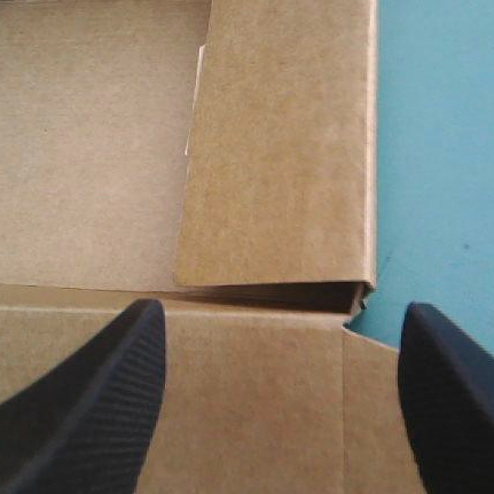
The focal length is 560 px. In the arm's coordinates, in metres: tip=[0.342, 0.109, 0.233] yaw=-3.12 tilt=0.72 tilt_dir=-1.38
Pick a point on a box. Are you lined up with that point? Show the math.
Box: pixel (62, 206)
Going straight down, the gripper lands at: (323, 371)
Error right in the picture ≈ -0.142 m
Error up in the picture ≈ 0.085 m
Picture right, in the arm's axes = (cos(yaw), sin(yaw)) = (cos(-3.12), sin(-3.12)) = (-1.000, -0.022)
Picture up, in the arm's axes = (-sin(yaw), cos(yaw)) = (0.022, -1.000)
Move = error right · picture right + error up · picture up = -0.142 · (-1.000, -0.022) + 0.085 · (0.022, -1.000) = (0.144, -0.082) m
New position = tip + move = (0.342, 0.109) + (0.144, -0.082) = (0.486, 0.027) m
Distance to move = √(0.144² + (-0.082)²) = 0.166 m
Lined up (within 0.02 m)? 0.166 ≥ 0.02, so no
